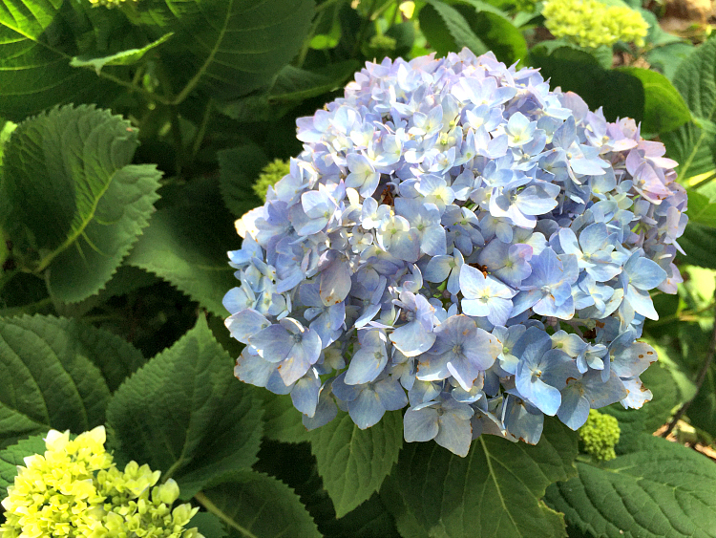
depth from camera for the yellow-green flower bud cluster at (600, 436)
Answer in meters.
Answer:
0.396
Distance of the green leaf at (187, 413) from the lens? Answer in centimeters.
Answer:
35.9
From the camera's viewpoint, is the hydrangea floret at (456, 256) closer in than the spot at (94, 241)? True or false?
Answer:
true
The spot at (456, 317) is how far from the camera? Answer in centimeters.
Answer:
26.8
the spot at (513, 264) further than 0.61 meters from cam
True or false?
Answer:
false
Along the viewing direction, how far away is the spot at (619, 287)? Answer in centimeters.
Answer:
29.1
